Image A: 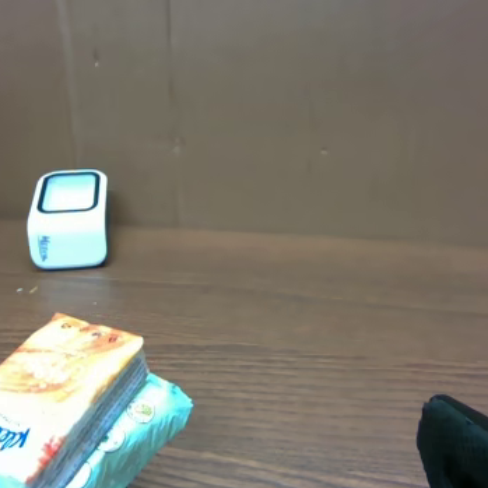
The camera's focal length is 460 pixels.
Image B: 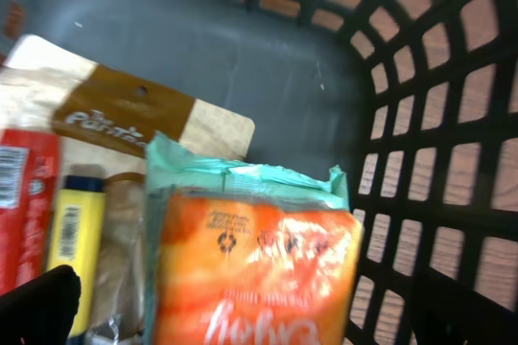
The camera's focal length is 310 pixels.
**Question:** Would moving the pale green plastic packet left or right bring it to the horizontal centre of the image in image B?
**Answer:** Right.

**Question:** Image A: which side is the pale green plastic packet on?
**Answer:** Left.

